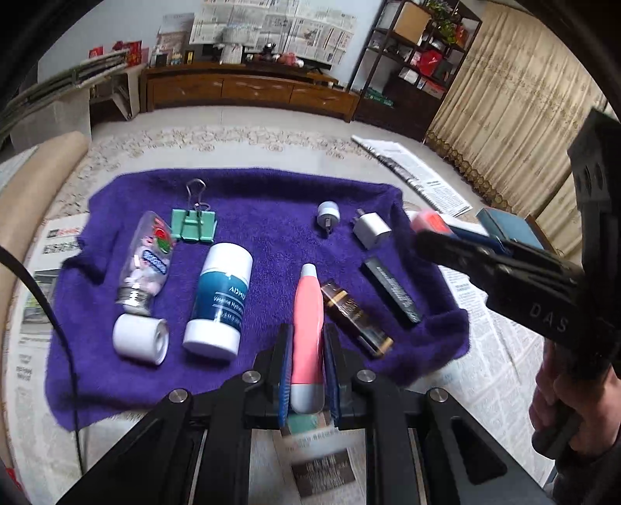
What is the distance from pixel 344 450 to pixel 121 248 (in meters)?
0.243

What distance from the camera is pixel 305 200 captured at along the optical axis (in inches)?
10.18

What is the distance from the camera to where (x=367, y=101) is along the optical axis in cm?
174.8

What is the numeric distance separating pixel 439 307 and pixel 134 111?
2.053m

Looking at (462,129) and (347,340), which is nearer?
(347,340)

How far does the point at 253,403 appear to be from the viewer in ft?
0.220

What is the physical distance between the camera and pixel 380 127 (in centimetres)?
202.2

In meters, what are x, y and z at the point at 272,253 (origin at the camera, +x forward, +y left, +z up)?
(0.208, 0.030, 0.015)

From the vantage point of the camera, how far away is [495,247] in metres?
0.126

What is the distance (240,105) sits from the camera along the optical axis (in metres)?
1.488

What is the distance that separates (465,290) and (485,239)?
161mm

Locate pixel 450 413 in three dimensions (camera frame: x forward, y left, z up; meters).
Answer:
(0.051, -0.042, -0.042)

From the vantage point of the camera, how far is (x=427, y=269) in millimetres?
221

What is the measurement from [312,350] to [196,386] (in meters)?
0.083

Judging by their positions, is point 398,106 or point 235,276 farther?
point 398,106

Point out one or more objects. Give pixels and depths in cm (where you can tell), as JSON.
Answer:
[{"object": "black cable", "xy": [51, 311]}, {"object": "white roll", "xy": [140, 344], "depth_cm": 11.2}, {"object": "clear tube", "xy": [146, 264]}, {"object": "brown bar", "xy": [355, 313], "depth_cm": 18.3}, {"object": "black bar", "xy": [392, 291], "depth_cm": 20.7}, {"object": "purple towel", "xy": [272, 218], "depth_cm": 23.5}]

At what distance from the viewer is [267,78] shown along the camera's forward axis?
1350mm

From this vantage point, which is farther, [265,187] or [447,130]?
[447,130]
